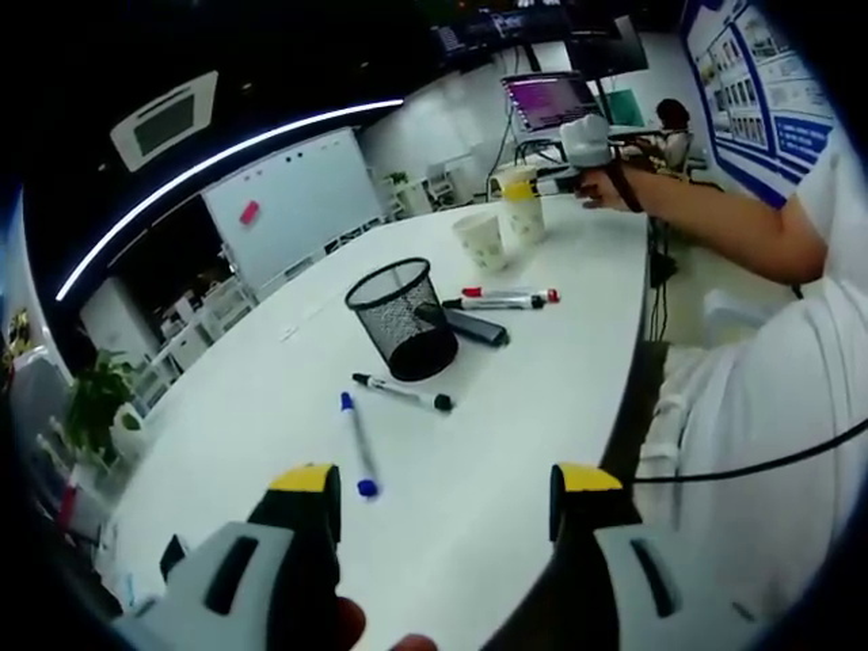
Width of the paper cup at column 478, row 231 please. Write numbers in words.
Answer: Fifty-eight millimetres.
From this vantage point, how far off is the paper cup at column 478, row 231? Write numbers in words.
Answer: Three hundred eighty millimetres.
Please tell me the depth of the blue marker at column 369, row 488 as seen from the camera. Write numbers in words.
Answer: One hundred eighty-eight millimetres.
